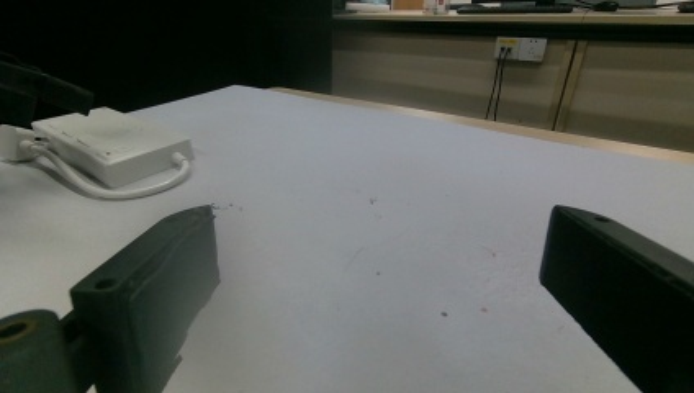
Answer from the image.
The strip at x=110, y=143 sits 35.4 centimetres from the camera.
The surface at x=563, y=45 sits 122.2 centimetres from the camera.
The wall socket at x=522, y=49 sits 128.6 centimetres from the camera.
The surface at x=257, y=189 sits 31.5 centimetres from the camera.
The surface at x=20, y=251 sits 24.4 centimetres from the camera.
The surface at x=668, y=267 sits 5.8 centimetres from the camera.
